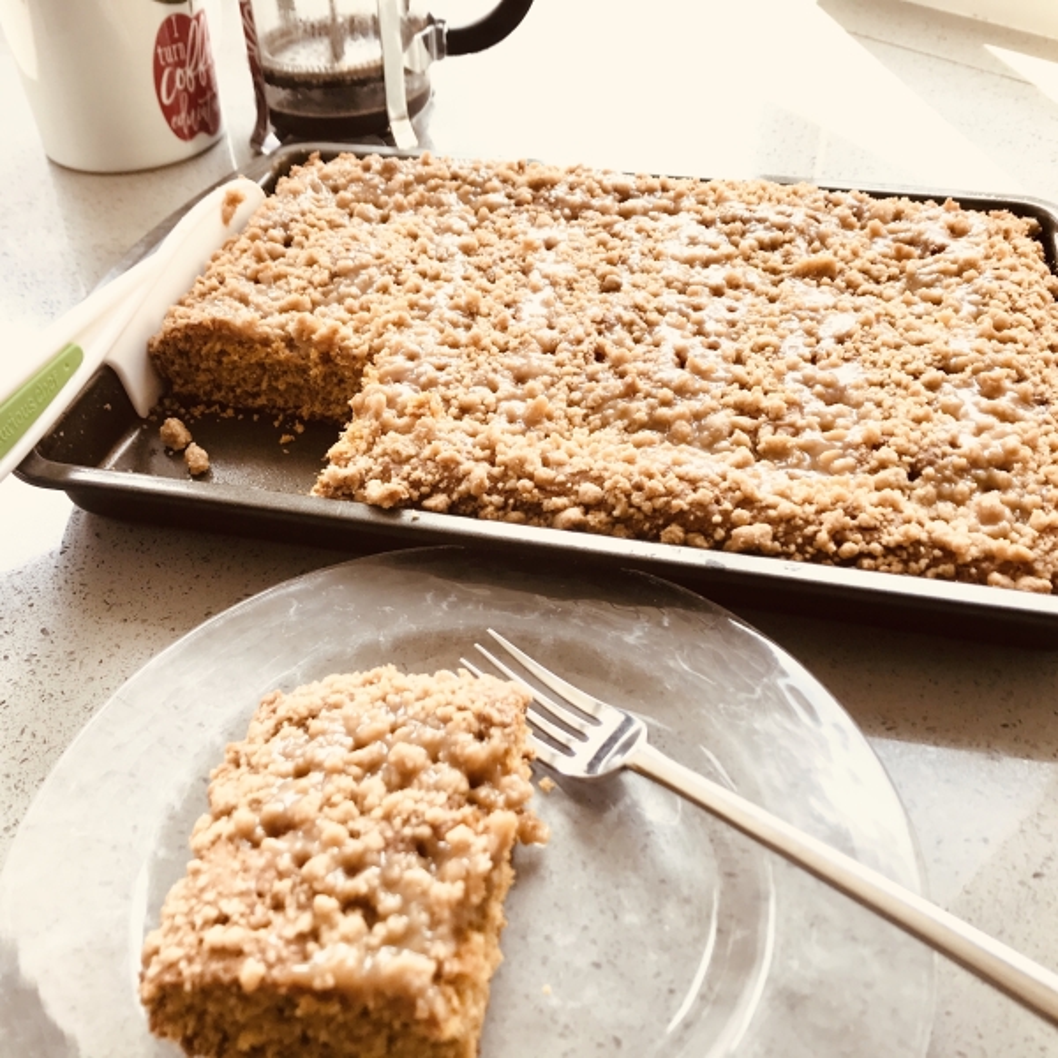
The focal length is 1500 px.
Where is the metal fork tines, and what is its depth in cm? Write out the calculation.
Position in the image: (572, 723)
Edges: (475, 644), (623, 764)
Size in pixels = √((623 − 475)² + (764 − 644)²) = 191 px
Physical size ≈ 4.8 cm
Distance from the camera = focal length × physical size ÷ size in pixels = 1500 × 4.8 ÷ 191 = 37.7 cm
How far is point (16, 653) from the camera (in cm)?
42.1
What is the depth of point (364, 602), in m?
0.403
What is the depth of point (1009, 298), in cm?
47.7
